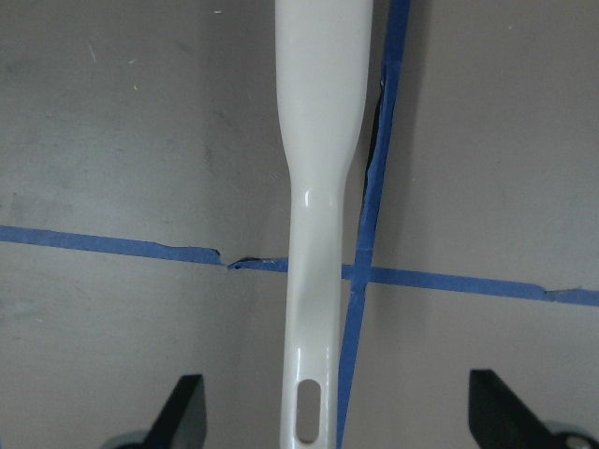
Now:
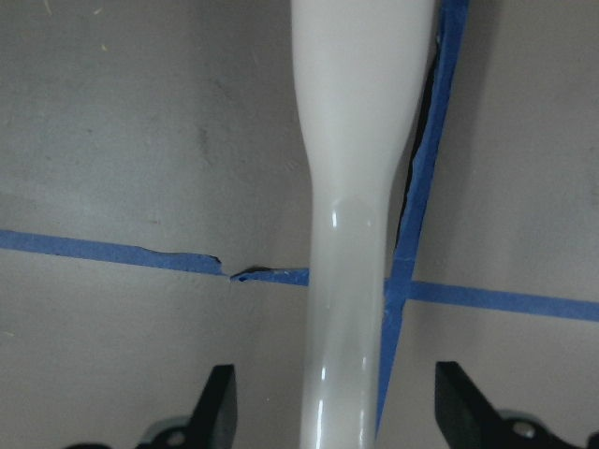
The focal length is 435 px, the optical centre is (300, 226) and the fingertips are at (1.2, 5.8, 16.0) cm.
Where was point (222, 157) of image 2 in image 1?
[223, 170]
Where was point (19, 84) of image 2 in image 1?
[67, 114]
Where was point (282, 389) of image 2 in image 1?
[269, 363]
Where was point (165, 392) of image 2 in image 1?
[169, 369]
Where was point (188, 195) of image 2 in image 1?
[195, 199]
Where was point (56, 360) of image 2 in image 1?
[78, 343]
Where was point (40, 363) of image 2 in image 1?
[64, 346]
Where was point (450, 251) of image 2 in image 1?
[399, 242]
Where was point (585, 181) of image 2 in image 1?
[496, 186]
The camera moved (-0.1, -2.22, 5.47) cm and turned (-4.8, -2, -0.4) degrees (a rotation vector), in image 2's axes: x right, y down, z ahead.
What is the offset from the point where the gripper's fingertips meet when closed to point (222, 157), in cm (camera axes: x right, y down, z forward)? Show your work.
Match in image 1: (223, 170)
Lens distortion: small
Without the rotation = (223, 170) rotated by (4.8, 2, 0.4) degrees = (238, 132)
Parallax in y = 132 - 157 = -25 px
Pixels from centre = 132 - 226 = -94 px
Depth = (focal length * move down - pixels from centre * move ahead) / parallax = (435 * (-2.22) - (-94) * 5.47) / (-25) = (-965.7 - (-514.18)) / (-25) = -451.52 / (-25) = 18.1 cm
Right of the camera = (x - centre x) * depth / focal length = (222 - 300) * 18.1 / 435 = -3.2 cm
Down from the camera = (y - centre y) * depth / focal length = (157 - 226) * 18.1 / 435 = -2.9 cm
Offset = (right, down, depth) - fingertips = (-3.2, -2.9, 18.1) - (1.2, 5.8, 16.0) = (-4.4, -8.7, 2.1) cm
Between the fingers? no
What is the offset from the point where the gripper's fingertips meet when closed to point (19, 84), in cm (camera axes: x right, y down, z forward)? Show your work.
Match in image 1: (67, 114)
Lens distortion: small
Without the rotation = (67, 114) rotated by (4.8, 2, 0.4) degrees = (81, 75)
Parallax in x = 81 - 19 = 62 px
Pixels from centre = 81 - 300 = -219 px
Depth = (focal length * move right - pixels from centre * move ahead) / parallax = (435 * (-0.1) - (-219) * 5.47) / 62 = (-43.5 - (-1197.93)) / 62 = 1154.43 / 62 = 18.6 cm
Right of the camera = (x - centre x) * depth / focal length = (19 - 300) * 18.6 / 435 = -12.0 cm
Down from the camera = (y - centre y) * depth / focal length = (84 - 226) * 18.6 / 435 = -6.1 cm
Offset = (right, down, depth) - fingertips = (-12.0, -6.1, 18.6) - (1.2, 5.8, 16.0) = (-13.2, -11.9, 2.6) cm
Between the fingers? no
